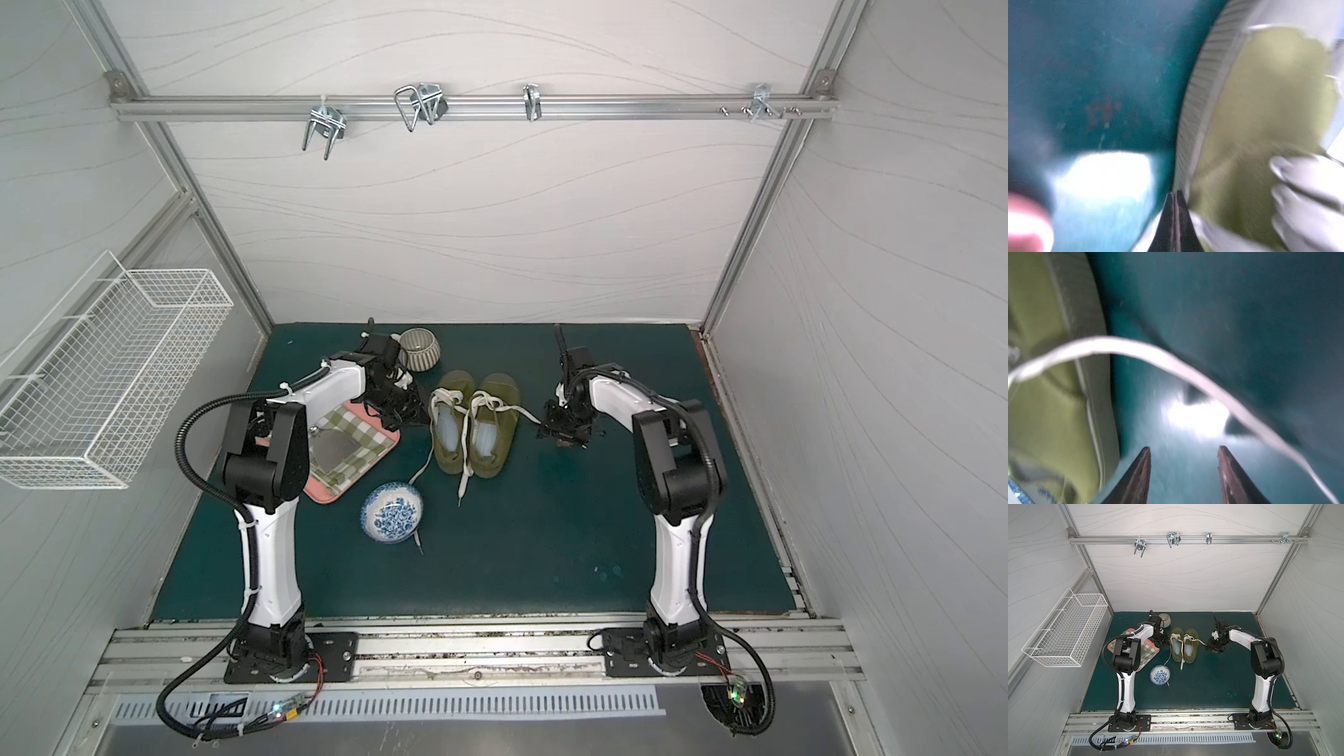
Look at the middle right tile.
3D distance between the spot at pixel (1157,441) and the spot at pixel (1120,328) - 105 mm
depth gap the spot at pixel (1187,358) vs the spot at pixel (1300,297) - 35 mm
farther from lens, the spot at pixel (1157,441) or the tabletop at pixel (1259,306) - the spot at pixel (1157,441)
the spot at pixel (1055,308) ↔ the tabletop at pixel (1259,306) distance - 108 mm
